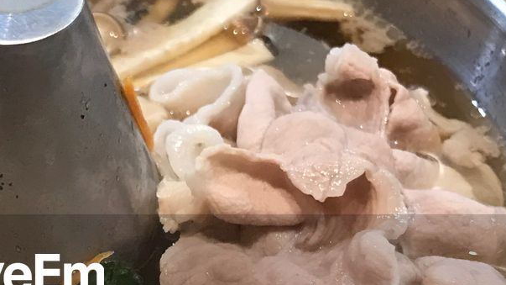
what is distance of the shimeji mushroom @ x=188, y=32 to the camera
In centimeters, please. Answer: 39.9 cm
